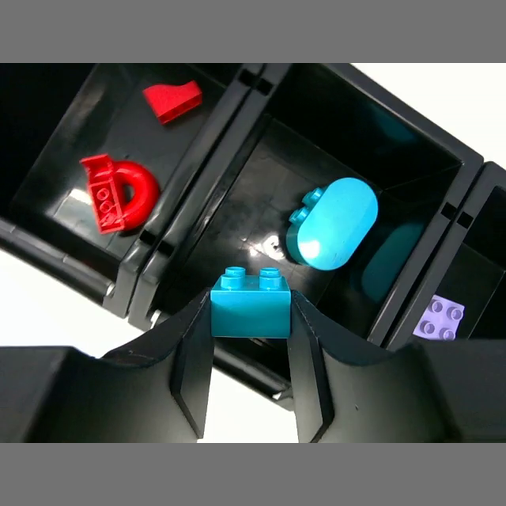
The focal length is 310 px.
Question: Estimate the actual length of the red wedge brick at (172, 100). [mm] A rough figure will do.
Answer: 34 millimeters.

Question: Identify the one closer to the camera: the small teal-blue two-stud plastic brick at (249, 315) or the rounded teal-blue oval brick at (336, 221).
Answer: The small teal-blue two-stud plastic brick.

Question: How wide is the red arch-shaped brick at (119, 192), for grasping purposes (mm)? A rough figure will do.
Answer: 41 millimeters.

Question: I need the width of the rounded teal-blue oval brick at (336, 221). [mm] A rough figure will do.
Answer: 63 millimeters.

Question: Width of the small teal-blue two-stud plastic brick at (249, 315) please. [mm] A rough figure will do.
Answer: 32 millimeters.

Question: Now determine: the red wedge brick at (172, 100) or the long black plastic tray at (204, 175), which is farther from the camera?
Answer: The red wedge brick.

